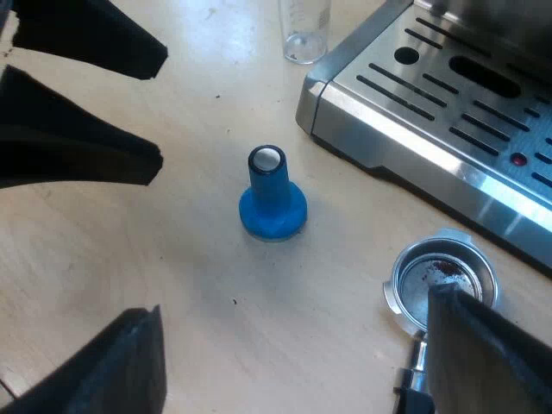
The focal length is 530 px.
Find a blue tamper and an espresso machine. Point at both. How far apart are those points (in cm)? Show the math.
Blue tamper: at (272, 203), depth ≈ 36.2 cm
Espresso machine: at (448, 112), depth ≈ 36.9 cm
Difference in the image plane ≈ 13.8 cm
Depth difference = 36.9 - 36.2 = 0.7 cm
Distance = √(difference in the image plane² + depth difference²) = √(13.8² + 0.7²) = 13.8 cm
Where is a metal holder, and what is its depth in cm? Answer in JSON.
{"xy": [444, 276], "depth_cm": 31.9}
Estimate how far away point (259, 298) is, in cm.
36.5
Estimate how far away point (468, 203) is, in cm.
35.4
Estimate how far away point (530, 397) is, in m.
0.07
